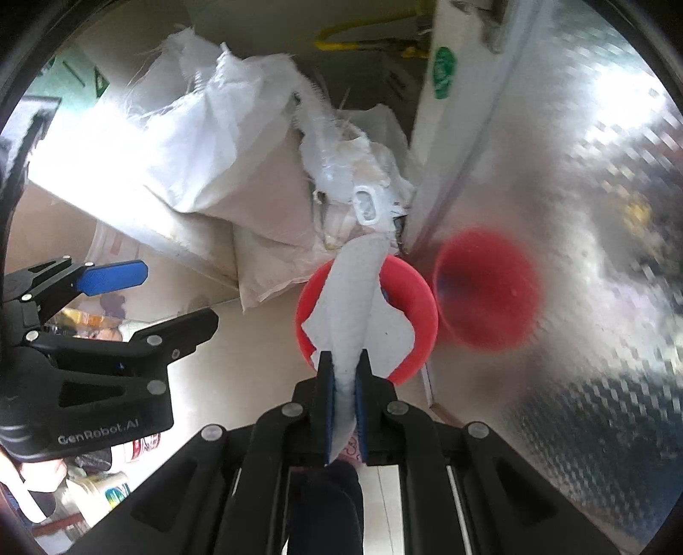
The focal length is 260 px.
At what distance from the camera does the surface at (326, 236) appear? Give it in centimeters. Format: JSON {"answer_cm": 48.9}
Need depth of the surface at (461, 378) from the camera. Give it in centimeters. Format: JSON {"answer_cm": 32.8}
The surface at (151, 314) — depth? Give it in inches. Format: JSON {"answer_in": 25.0}
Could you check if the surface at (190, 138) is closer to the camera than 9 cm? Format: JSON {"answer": false}
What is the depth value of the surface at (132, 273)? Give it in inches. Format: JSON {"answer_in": 5.2}
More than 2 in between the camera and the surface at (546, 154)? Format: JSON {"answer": true}
